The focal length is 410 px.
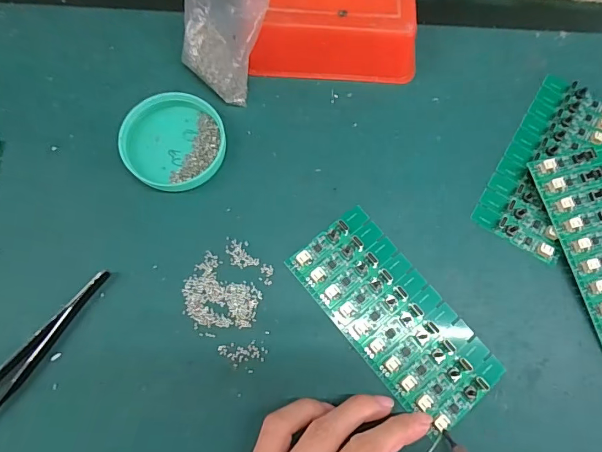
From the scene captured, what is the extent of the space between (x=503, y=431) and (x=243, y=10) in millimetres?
293

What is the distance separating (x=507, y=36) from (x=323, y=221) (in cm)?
21.0

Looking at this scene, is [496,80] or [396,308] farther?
[496,80]

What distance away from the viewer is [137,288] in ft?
0.85

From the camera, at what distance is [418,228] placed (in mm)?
271

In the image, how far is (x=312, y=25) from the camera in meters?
0.27

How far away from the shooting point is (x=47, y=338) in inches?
9.54

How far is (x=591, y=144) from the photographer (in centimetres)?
28.5

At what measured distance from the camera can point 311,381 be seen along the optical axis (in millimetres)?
244

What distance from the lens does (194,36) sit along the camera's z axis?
0.28 meters

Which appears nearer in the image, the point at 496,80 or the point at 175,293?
the point at 175,293

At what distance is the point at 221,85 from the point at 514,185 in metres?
0.22

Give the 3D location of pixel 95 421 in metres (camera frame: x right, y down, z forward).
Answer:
(-0.117, 0.112, 0.236)

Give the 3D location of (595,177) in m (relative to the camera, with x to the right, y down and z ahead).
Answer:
(0.201, -0.033, 0.269)

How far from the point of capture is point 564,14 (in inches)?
12.66

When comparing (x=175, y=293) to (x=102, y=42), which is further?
(x=102, y=42)

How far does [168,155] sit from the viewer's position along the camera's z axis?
283 millimetres

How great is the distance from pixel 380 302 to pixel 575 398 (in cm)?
13.2

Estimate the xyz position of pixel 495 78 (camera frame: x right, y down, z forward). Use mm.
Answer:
(148, -112, 306)

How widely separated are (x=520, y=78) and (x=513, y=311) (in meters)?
0.18

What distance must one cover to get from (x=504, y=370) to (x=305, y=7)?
0.26 meters
